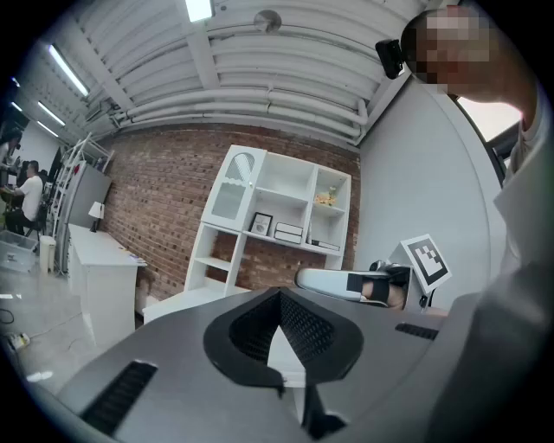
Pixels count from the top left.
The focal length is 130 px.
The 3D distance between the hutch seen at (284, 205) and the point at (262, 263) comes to 53.0 cm.
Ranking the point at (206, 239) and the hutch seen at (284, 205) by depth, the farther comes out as the hutch seen at (284, 205).
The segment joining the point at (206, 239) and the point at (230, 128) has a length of 138.4 cm.
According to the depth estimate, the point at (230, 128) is 137.5 cm from the camera.
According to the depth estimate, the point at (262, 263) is 109.2 cm from the camera.
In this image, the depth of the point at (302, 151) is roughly 134.7 cm.
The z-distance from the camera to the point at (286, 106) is 115.0 cm.
